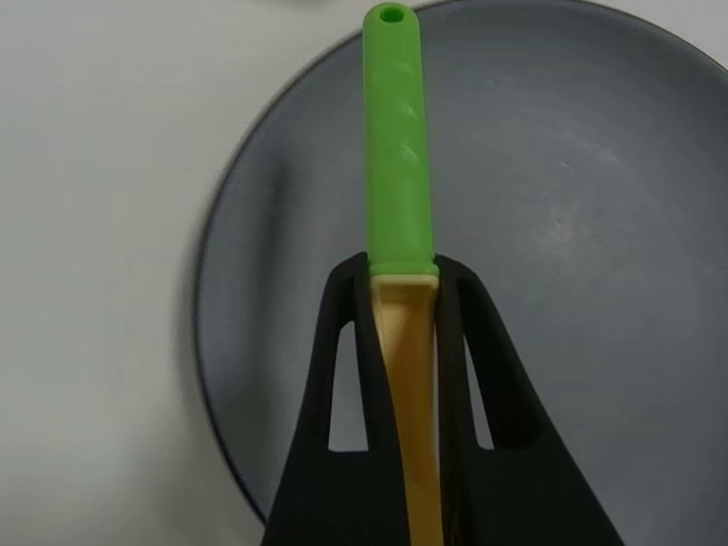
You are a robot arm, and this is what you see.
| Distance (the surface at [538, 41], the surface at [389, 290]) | 15.0 cm. |
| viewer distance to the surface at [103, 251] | 21.8 cm. |
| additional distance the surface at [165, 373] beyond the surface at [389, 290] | 9.9 cm. |
